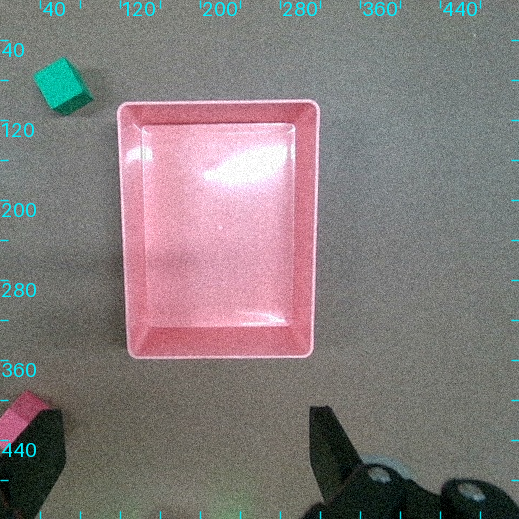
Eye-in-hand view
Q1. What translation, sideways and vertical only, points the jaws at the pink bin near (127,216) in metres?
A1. 0.096 to the left, 0.073 up

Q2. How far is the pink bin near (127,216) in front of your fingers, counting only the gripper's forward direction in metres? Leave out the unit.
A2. 0.376

